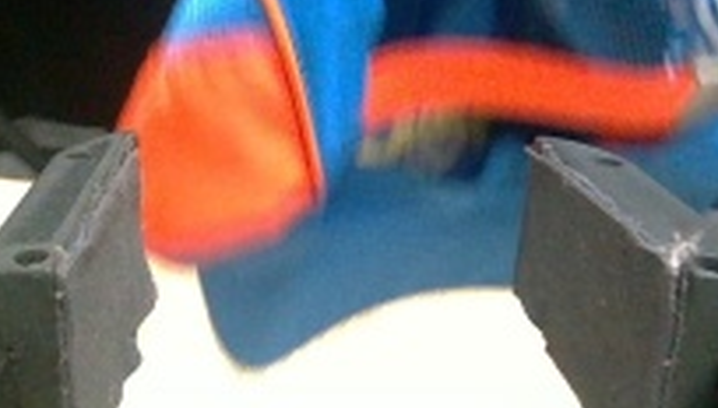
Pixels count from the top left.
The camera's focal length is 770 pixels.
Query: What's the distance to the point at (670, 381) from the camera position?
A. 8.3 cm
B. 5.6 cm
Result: A. 8.3 cm
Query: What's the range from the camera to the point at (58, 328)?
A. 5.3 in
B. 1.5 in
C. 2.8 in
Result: C. 2.8 in
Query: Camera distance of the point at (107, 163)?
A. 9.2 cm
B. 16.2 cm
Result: A. 9.2 cm
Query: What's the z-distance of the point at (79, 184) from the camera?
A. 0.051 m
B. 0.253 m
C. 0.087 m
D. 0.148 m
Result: C. 0.087 m
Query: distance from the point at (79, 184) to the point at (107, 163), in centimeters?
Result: 0.6 cm
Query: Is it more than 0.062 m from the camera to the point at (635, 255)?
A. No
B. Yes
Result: B. Yes
